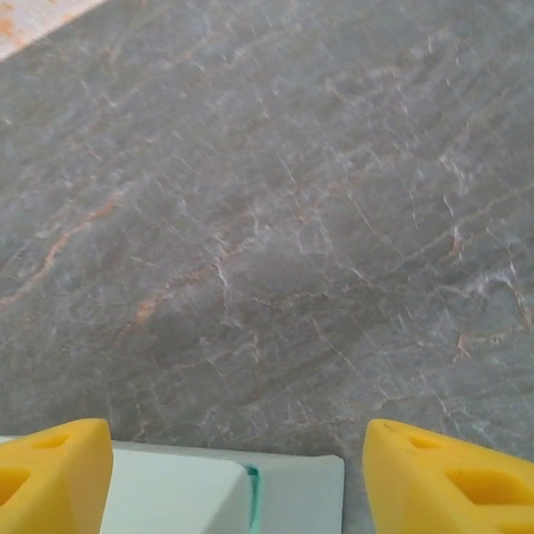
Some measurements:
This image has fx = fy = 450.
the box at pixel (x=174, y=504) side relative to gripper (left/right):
left
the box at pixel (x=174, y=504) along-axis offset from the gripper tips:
1.3 centimetres
